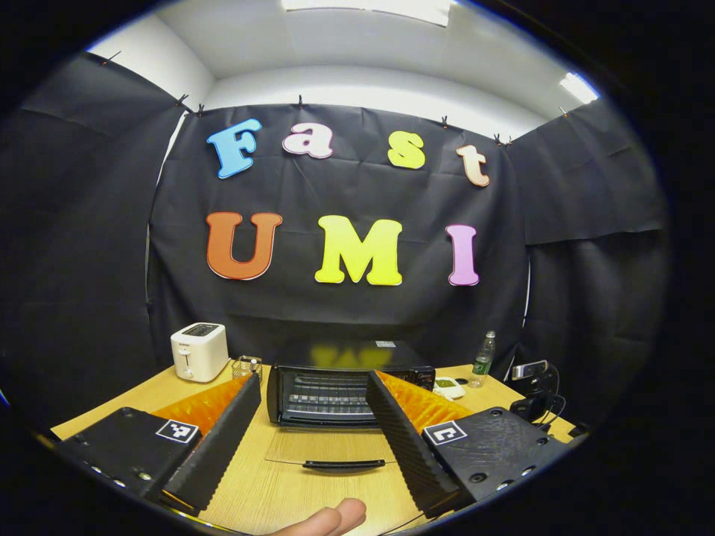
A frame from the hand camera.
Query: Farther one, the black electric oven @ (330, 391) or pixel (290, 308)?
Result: pixel (290, 308)
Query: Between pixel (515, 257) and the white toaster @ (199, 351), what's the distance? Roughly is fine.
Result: 129 cm
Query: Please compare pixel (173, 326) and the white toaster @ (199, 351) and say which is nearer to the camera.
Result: the white toaster @ (199, 351)
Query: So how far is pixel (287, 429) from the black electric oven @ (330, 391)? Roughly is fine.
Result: 16 cm
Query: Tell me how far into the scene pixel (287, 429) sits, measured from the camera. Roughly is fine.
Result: 38 cm
